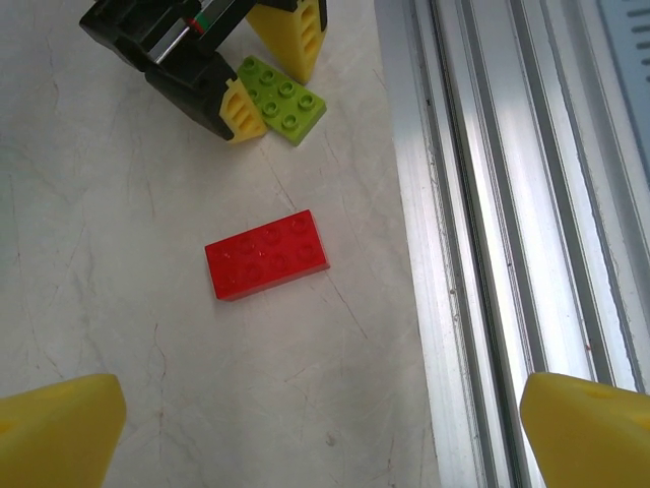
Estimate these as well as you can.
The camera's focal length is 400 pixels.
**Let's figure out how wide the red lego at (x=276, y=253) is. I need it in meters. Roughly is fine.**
Probably around 0.03 meters.

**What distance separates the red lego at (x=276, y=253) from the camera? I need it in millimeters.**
Looks like 218 millimeters.

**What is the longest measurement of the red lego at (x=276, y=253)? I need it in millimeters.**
63 millimeters, roughly.

